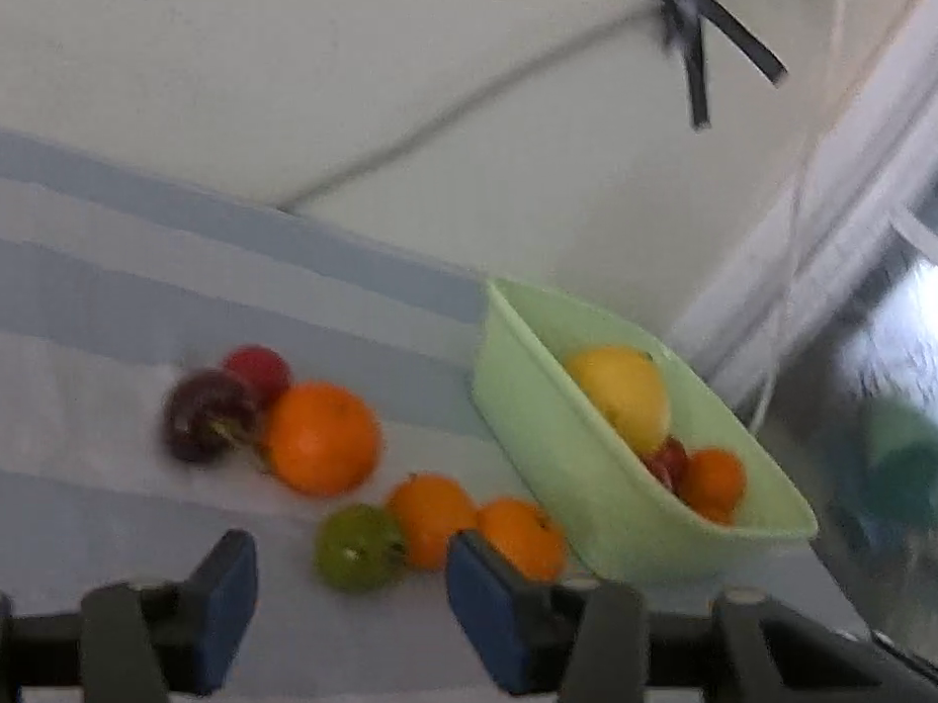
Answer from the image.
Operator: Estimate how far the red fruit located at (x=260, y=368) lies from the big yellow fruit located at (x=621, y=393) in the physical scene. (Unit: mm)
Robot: 174
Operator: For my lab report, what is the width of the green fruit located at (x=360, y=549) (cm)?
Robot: 2.7
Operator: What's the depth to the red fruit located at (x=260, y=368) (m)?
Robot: 0.247
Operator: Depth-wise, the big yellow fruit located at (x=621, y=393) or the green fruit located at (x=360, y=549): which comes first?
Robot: green fruit
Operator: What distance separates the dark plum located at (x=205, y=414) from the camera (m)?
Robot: 0.216
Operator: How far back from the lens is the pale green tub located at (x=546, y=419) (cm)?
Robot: 30.8
